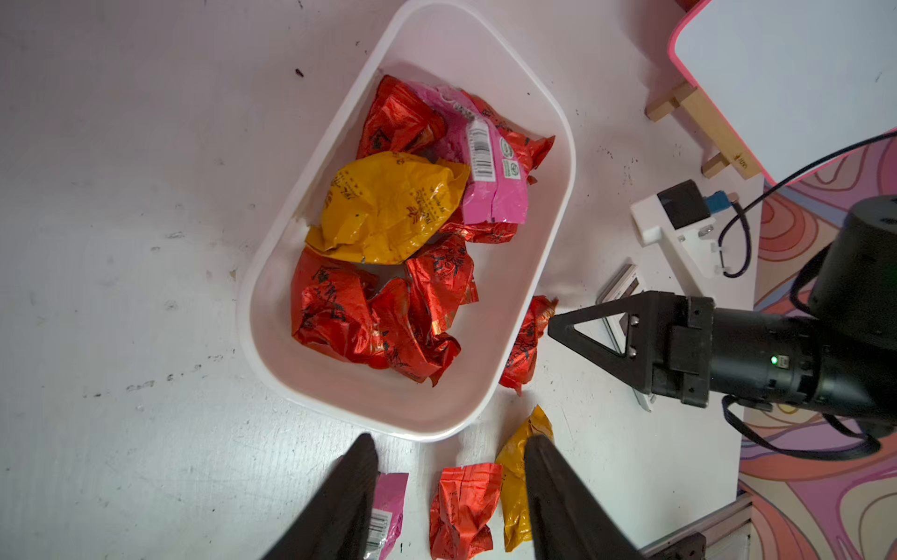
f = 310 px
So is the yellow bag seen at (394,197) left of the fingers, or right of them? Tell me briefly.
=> From what I can see, left.
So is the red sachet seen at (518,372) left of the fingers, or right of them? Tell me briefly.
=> From what I can see, right.
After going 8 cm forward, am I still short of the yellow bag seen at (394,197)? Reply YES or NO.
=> YES.
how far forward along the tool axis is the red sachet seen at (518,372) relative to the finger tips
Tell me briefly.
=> Roughly 14.6 cm.
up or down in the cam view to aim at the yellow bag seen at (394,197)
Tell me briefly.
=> Up, in its own frame.
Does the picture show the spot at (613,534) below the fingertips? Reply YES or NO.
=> YES.
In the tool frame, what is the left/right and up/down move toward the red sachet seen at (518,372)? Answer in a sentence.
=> Move 6.1 cm to the right and 10.6 cm down.
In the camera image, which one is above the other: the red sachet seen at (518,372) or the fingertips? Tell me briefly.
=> The red sachet seen at (518,372) appears above the fingertips in the camera image.
